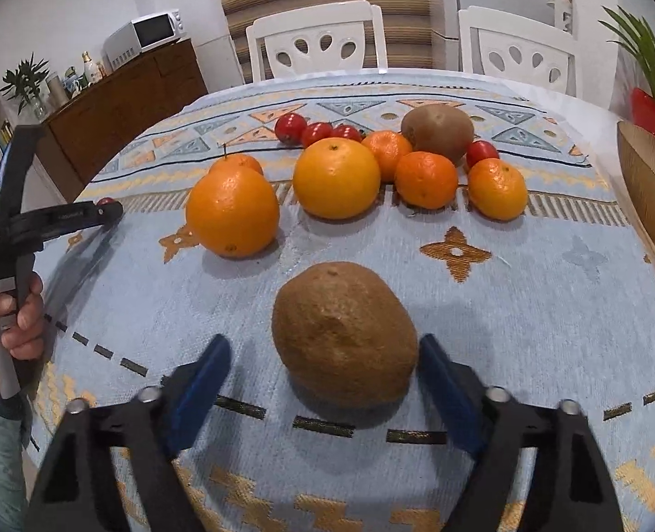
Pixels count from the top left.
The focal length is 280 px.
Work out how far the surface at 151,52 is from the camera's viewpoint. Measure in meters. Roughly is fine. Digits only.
1.00
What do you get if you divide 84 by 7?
Dividing 84 by 7 gives 12.
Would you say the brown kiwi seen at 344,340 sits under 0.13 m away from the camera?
Yes.
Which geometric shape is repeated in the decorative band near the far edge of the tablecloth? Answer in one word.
Triangle
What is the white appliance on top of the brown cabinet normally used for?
Heating up food
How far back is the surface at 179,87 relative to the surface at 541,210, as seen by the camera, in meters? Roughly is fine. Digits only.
1.11
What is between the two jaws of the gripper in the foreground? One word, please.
Kiwi
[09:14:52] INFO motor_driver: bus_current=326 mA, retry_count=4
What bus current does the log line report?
The log line reports a bus current of 326 mA.
